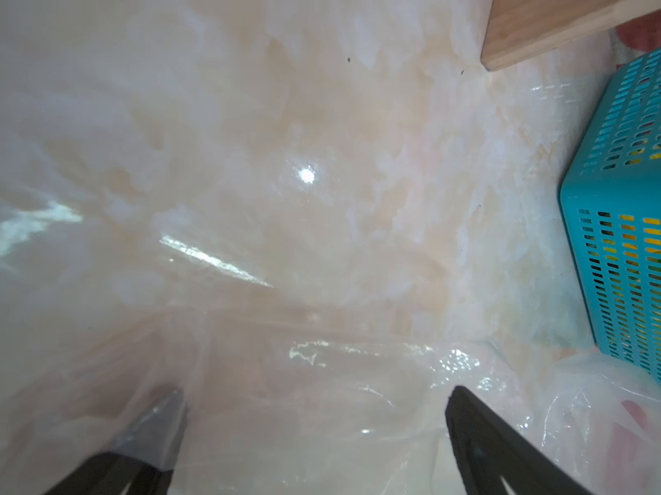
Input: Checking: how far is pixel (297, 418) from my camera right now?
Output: 0.126 m
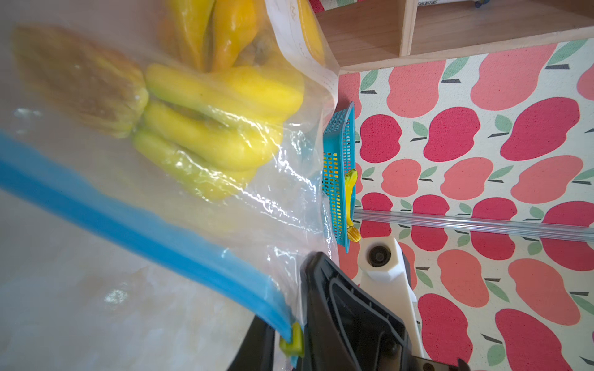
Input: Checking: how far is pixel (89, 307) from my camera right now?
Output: 0.133 m
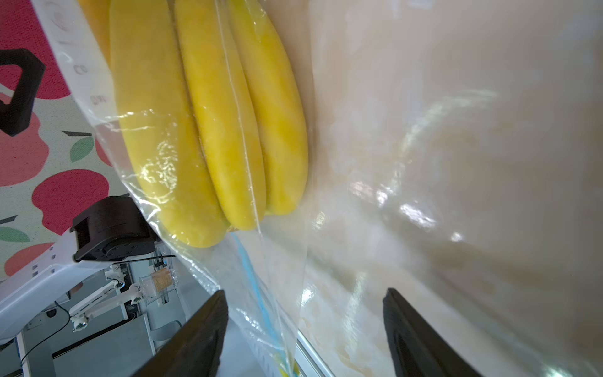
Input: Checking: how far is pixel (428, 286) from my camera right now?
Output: 0.100 m
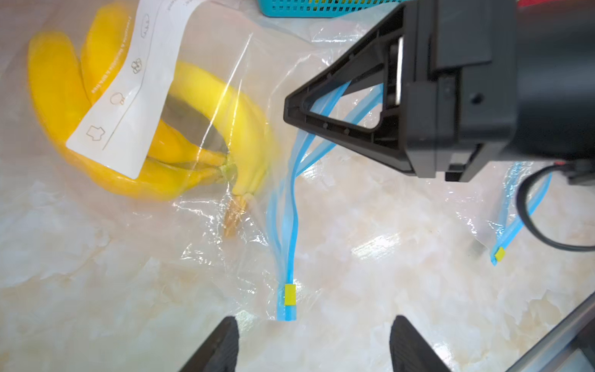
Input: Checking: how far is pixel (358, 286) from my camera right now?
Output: 0.255 m
